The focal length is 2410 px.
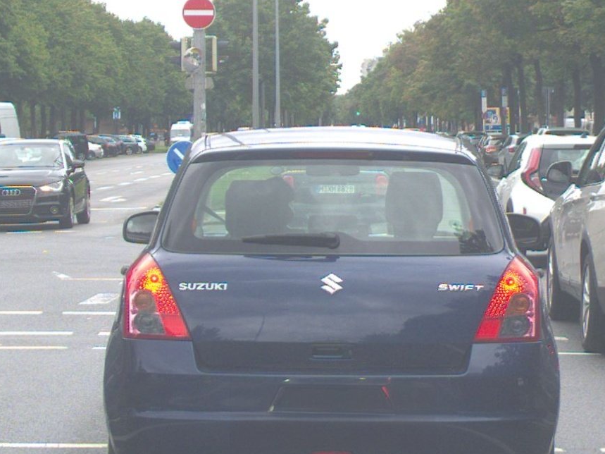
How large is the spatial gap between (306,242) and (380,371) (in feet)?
2.40

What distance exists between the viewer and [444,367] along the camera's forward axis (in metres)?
8.27

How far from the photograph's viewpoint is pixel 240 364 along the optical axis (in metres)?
8.25

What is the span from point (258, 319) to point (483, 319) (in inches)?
30.5

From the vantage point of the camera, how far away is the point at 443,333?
27.1 feet

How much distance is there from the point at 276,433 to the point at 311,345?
1.12 ft

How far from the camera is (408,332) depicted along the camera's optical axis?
8283 millimetres

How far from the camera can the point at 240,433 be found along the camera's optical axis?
8.20 metres

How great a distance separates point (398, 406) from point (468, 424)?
9.7 inches

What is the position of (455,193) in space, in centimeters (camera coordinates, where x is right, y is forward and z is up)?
(60, 942, 13)

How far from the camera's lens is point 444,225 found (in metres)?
8.67

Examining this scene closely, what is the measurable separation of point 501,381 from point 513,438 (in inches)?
8.0

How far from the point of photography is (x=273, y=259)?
8.34 meters

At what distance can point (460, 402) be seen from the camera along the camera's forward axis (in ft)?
27.0

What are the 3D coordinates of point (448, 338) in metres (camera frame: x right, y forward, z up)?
(0.50, 8.29, -0.38)

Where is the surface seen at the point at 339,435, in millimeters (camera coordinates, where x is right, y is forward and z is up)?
(125, 8285, -709)

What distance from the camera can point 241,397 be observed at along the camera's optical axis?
8.23 m

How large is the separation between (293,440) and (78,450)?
3177 mm
